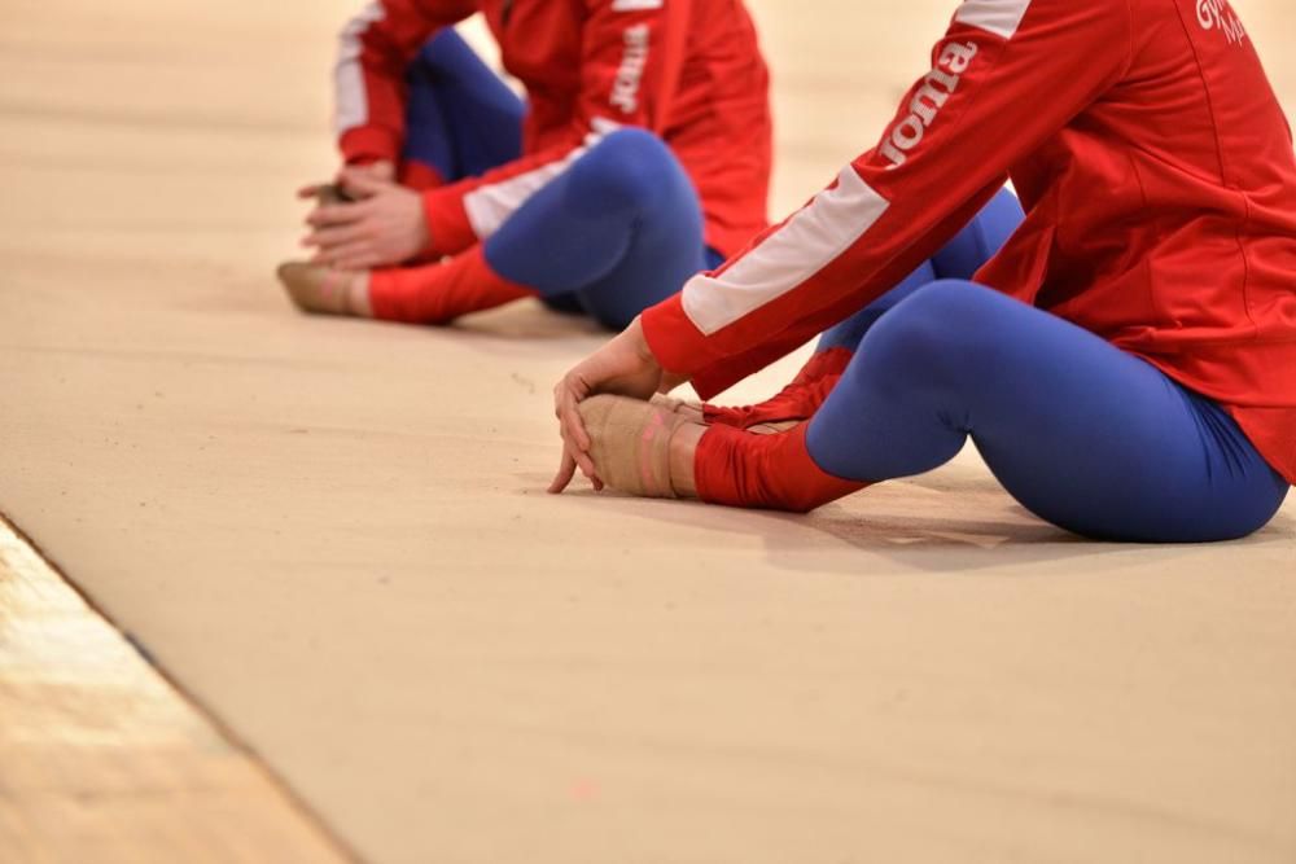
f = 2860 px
estimated width of the beige foot wrap at 631,443 ... 0.11 m
the beige foot wrap at 631,443 camera depth ... 3.10 m
